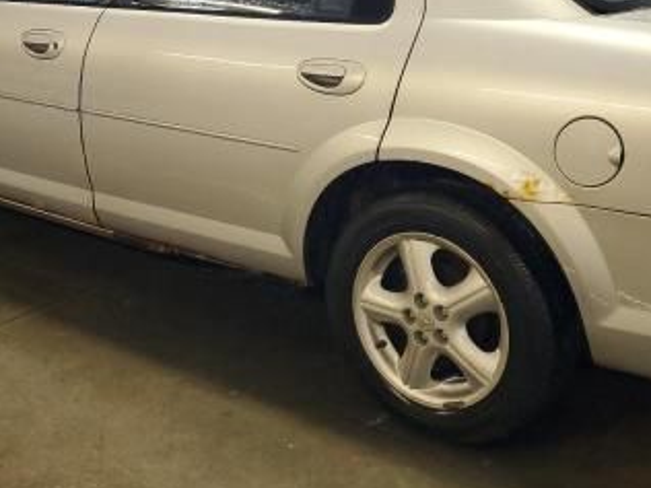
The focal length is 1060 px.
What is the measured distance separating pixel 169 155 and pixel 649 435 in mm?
1526

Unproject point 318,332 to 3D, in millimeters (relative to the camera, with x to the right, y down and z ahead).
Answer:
(-21, 283, 3428)

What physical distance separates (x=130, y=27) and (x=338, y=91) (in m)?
0.79

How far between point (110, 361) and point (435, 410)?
3.49 feet

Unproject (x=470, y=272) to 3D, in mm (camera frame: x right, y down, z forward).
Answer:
(354, 70, 2573)

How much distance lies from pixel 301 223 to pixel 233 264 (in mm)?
376

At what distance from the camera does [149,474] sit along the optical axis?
2648 mm

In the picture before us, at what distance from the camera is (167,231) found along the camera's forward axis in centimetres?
318

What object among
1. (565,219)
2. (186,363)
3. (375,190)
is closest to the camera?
(565,219)

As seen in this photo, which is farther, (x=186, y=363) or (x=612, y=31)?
(x=186, y=363)

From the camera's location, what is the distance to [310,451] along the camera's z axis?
2735 mm

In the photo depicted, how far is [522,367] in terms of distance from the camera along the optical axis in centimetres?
250

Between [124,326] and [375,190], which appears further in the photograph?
[124,326]

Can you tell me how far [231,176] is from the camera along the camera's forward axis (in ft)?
9.58

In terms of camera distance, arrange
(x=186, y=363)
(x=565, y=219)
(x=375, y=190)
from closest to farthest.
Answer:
(x=565, y=219) < (x=375, y=190) < (x=186, y=363)

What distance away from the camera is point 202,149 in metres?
2.96

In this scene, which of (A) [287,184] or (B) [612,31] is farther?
(A) [287,184]

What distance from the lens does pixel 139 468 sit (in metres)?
2.67

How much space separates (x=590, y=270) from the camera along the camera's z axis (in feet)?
7.65

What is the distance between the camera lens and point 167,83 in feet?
9.78

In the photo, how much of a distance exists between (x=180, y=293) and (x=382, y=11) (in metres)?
1.45

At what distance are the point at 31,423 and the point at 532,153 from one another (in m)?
1.51

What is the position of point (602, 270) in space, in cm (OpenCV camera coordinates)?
(61, 6, 232)
